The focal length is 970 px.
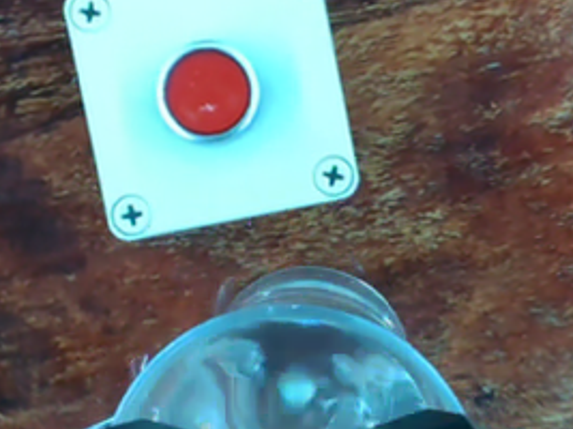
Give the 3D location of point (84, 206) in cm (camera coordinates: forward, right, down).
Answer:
(36.6, -7.6, -0.3)

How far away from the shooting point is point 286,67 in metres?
0.279

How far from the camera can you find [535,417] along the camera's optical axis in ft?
1.227

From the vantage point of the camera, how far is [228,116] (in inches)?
10.50

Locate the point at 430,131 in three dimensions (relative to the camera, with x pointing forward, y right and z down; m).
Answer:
(0.366, 0.055, -0.031)

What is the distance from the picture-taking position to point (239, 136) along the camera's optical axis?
27.7cm

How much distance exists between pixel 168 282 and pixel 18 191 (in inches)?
2.59

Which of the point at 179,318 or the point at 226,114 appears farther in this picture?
the point at 179,318

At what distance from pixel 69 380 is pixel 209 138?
0.146 metres

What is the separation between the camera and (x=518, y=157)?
14.43 inches

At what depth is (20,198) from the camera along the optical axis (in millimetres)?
366

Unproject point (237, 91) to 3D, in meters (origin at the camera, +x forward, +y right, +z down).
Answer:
(0.266, -0.014, -0.034)

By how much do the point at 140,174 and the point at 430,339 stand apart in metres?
0.146

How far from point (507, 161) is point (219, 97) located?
0.144 metres

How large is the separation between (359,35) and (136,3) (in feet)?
0.364

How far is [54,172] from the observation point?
0.365m

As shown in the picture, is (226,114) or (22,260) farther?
(22,260)

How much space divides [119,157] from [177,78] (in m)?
0.031

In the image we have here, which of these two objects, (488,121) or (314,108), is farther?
(488,121)

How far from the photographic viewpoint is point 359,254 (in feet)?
1.212

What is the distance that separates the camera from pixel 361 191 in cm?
36.8
